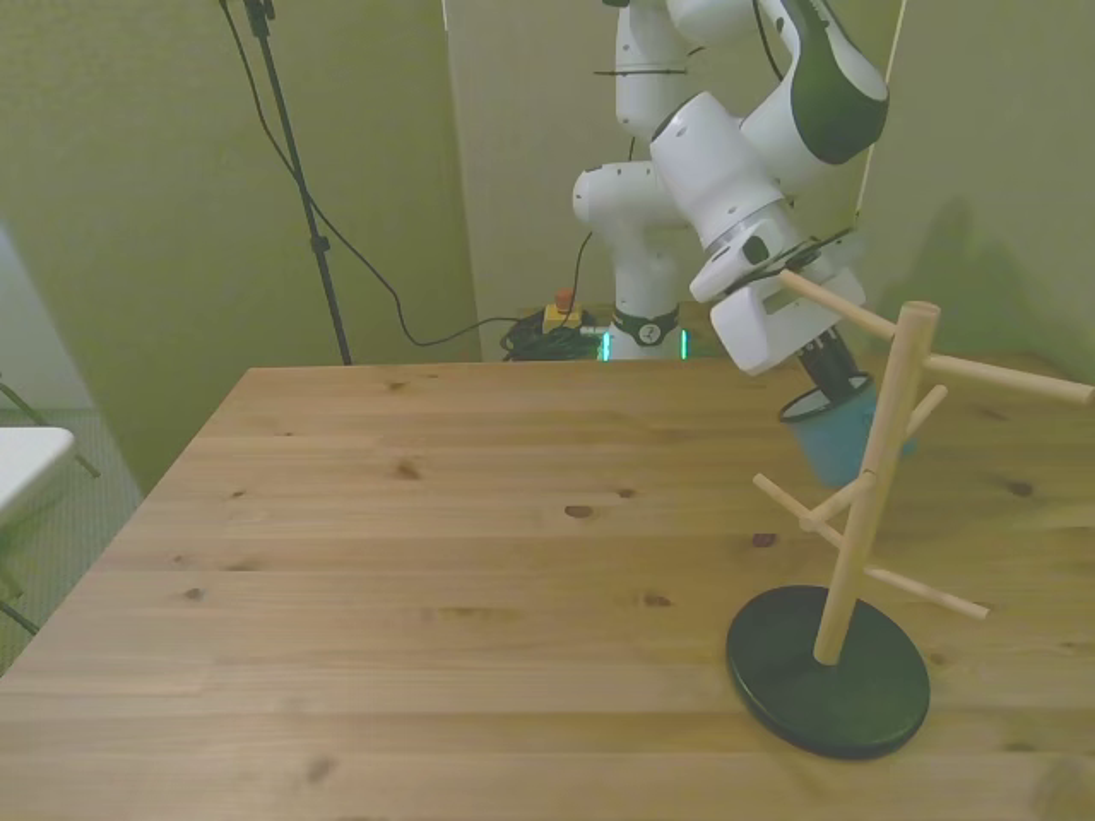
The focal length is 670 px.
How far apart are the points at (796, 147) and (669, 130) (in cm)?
11.9
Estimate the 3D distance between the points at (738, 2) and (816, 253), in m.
0.275
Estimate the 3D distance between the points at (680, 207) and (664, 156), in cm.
5.0
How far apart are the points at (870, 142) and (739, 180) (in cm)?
12.4
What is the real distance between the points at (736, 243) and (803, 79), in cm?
15.5
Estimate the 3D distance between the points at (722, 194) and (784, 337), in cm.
14.4
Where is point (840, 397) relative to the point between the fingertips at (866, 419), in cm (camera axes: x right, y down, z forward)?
-2.7, -2.1, -0.5
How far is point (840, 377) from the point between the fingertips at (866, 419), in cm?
5.3
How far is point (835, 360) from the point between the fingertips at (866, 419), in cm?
6.6
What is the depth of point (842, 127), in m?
0.592
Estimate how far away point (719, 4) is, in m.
0.704
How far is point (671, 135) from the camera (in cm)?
62.1
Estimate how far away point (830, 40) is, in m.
0.603
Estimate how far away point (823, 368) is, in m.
0.628
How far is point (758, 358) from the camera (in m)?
0.578
